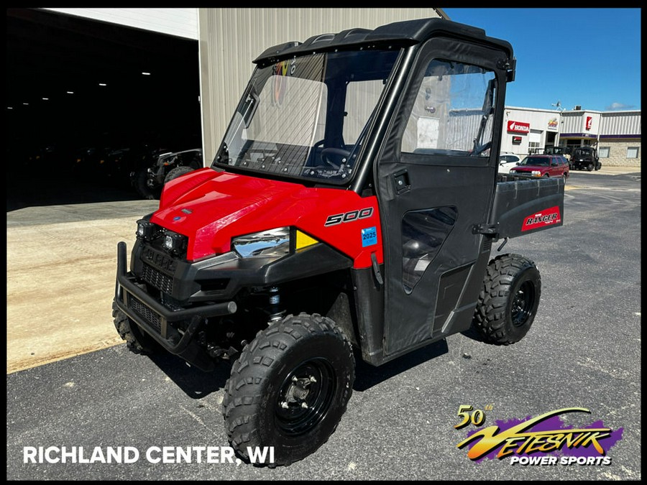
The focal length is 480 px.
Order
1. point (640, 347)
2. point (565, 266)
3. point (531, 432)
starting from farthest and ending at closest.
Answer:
point (565, 266) > point (640, 347) > point (531, 432)

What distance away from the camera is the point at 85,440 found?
2818mm

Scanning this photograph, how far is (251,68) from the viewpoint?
11.7 metres

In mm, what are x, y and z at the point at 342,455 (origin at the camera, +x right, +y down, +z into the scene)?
(107, 1205, 2715)

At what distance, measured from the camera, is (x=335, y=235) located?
104 inches

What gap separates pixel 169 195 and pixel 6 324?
250 centimetres

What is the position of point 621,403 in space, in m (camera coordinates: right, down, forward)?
(2.05, 1.11, 3.30)

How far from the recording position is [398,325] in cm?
302

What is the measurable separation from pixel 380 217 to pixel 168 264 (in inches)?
48.2

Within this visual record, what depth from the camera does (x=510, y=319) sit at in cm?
410

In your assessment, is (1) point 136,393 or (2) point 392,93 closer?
(2) point 392,93

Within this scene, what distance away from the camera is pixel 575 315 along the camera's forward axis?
197 inches

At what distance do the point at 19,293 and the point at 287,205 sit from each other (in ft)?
13.9

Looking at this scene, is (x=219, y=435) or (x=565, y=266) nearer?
(x=219, y=435)

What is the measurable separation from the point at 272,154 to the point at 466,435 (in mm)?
2139

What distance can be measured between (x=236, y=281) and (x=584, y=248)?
7675 mm

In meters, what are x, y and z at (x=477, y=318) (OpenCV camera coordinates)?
(1.30, 0.64, 4.06)

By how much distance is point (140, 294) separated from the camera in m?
2.78

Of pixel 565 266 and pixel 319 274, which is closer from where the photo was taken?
pixel 319 274

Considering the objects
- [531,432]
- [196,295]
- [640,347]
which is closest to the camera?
[196,295]

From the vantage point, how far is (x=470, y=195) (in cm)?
335

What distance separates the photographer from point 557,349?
4141mm

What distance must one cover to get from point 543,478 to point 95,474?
240 centimetres
